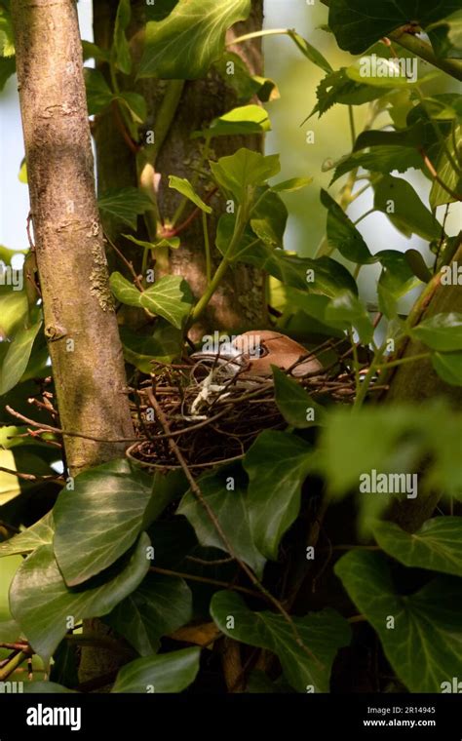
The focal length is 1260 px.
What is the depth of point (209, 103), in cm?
74.4
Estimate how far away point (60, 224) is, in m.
0.599
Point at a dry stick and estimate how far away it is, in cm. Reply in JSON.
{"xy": [221, 531], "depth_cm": 54.0}
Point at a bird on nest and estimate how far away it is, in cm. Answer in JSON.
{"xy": [249, 364], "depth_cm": 64.3}
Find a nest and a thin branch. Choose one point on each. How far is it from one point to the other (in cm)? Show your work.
Nest: at (212, 411), depth: about 60.8 cm
Thin branch: at (67, 432), depth: about 59.0 cm
Difference in the image plane: about 6.8 cm
Depth difference = 60.8 - 59.0 = 1.8 cm
Distance = sqrt(difference in the image plane^2 + depth difference^2) = sqrt(6.8^2 + 1.8^2) = 7.0 cm
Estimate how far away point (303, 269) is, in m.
0.629
